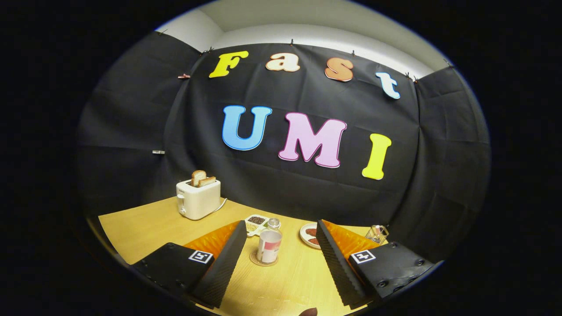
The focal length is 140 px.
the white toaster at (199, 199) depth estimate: 52 centimeters
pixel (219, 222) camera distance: 53 centimeters
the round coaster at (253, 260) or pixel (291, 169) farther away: pixel (291, 169)
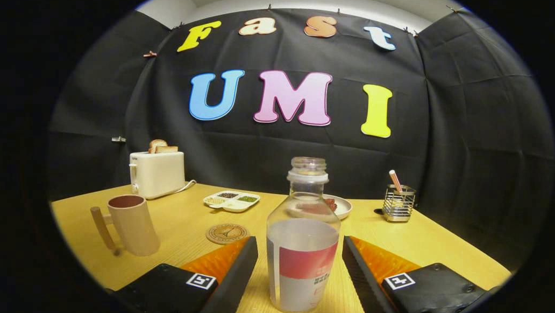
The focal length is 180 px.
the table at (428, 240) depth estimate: 23 centimeters
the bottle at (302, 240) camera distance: 11 centimeters
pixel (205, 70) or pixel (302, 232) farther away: pixel (205, 70)
